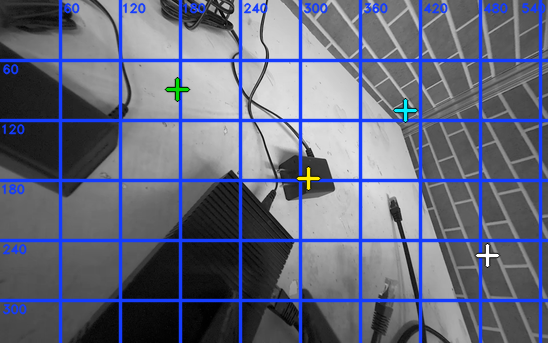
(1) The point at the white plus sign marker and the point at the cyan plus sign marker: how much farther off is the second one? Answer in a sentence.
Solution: Along the optical axis, the point at the cyan plus sign marker is offset behind the point at the white plus sign marker by 5.2 inches.
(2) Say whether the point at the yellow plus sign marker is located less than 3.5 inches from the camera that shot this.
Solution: nope
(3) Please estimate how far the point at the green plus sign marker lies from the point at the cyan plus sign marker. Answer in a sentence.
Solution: The distance separating the point at the green plus sign marker and the point at the cyan plus sign marker is roughly 27.6 inches.
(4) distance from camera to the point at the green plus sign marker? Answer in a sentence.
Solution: The distance from the camera to the point at the green plus sign marker is 5.8 inches.
